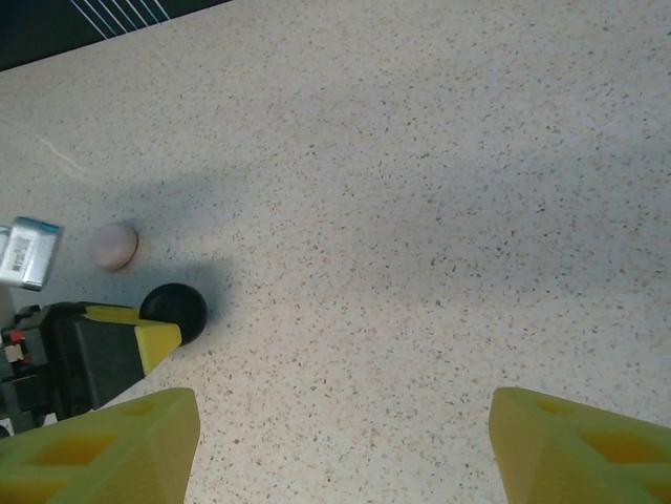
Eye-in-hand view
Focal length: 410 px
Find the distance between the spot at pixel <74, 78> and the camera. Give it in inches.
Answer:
Looks like 22.6in.
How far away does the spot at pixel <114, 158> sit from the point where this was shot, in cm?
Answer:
Roughly 47.8cm from the viewpoint.
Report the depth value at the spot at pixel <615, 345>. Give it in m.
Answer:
Maybe 0.252m.
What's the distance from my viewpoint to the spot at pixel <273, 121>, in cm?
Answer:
I'd estimate 41.8cm.
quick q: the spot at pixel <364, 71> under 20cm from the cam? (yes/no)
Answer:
No.
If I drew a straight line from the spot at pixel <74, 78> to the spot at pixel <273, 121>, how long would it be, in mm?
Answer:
About 361mm, straight-line.
